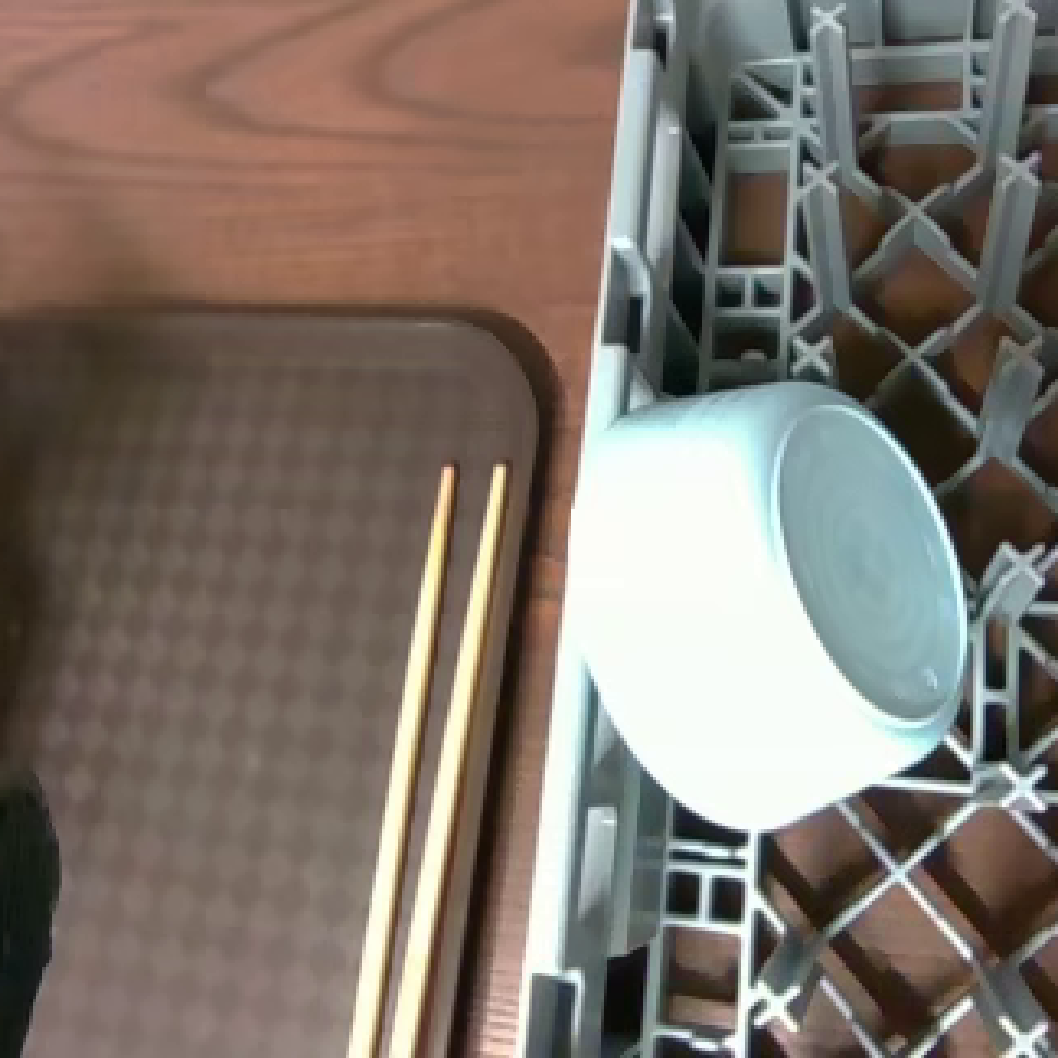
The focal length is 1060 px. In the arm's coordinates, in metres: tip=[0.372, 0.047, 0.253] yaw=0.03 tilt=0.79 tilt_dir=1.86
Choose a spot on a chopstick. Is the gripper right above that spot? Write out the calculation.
Chopstick: pixel (380, 932)
Spot straight below the gripper: (824, 833)
Gap right in the image: about -0.148 m
Gap up in the image: about -0.032 m
Image right, in the arm's axes = (cos(yaw), sin(yaw)) = (cos(0.03), sin(0.03)) = (1.000, 0.030)
Image up, in the arm's axes = (-sin(yaw), cos(yaw)) = (-0.030, 1.000)
Move = gap right * image right + gap up * image up = -0.148 * (1.000, 0.030) + (-0.032) * (-0.030, 1.000) = (-0.147, -0.036) m
New position = tip + move = (0.372, 0.047) + (-0.147, -0.036) = (0.225, 0.011) m
Distance to move = sqrt((-0.147)^2 + (-0.036)^2) = 0.151 m
Lined up (within 0.02 m)? 0.151 >= 0.02, so no
